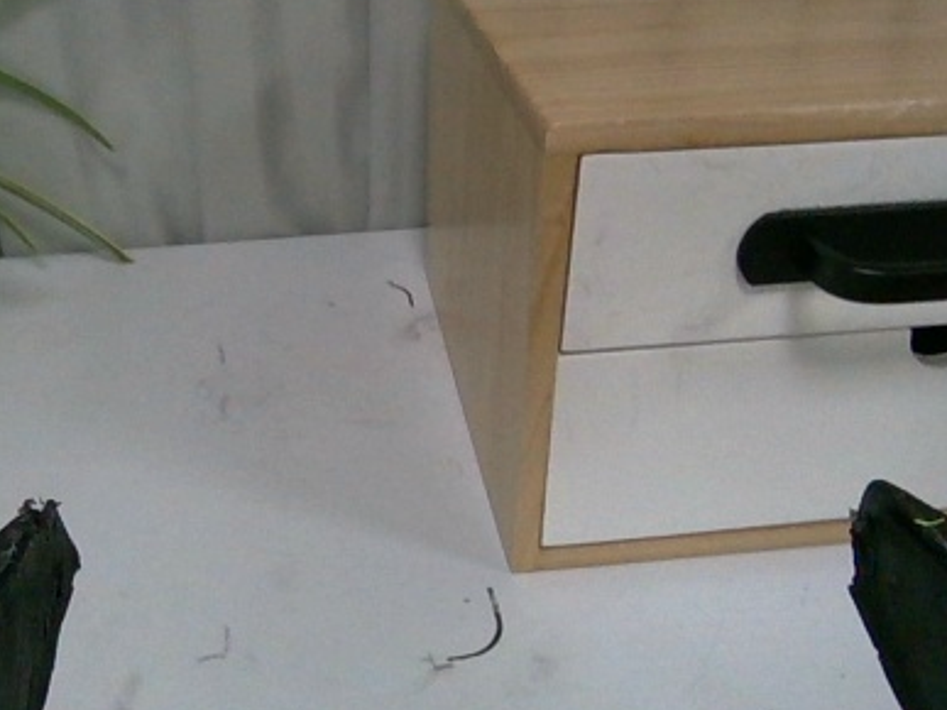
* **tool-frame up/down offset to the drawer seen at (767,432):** 17.7 centimeters down
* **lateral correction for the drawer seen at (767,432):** right
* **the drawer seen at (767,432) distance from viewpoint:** 39.2 centimeters
